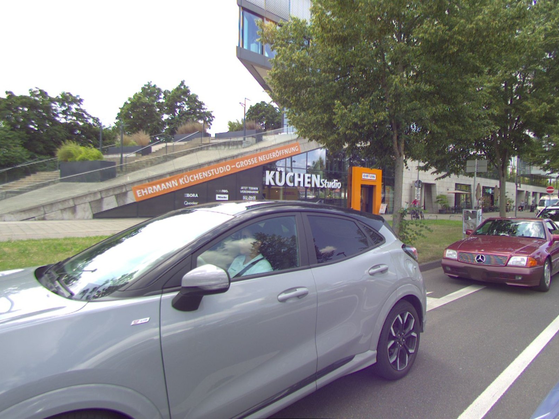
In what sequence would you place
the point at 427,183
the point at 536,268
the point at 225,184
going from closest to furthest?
the point at 536,268
the point at 225,184
the point at 427,183

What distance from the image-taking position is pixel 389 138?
964 cm

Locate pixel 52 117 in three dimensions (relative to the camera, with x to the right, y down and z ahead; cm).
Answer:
(-2541, -996, 4004)

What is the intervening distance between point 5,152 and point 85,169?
2172 cm

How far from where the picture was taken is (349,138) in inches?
394

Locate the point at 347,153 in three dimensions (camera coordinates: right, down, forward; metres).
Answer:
(2.54, -2.00, 12.72)

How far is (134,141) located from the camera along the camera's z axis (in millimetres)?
27853

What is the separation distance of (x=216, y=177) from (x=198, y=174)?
1.17 m

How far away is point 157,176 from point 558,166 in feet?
113

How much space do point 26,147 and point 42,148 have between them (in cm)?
290

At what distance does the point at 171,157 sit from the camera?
24534mm

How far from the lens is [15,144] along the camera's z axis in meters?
35.6

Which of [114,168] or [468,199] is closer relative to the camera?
[114,168]

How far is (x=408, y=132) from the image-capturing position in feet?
36.7

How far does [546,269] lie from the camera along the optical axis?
19.3ft

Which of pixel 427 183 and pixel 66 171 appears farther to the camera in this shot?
pixel 427 183

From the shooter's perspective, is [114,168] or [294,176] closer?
[114,168]

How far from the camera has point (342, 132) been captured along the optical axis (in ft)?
31.1

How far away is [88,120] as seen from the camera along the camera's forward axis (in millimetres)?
44902

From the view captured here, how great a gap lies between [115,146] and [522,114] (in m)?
27.5

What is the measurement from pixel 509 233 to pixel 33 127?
43.7 m

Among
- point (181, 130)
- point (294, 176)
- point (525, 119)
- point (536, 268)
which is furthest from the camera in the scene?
point (181, 130)

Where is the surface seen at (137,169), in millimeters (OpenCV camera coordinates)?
(-8915, -2409, 22231)
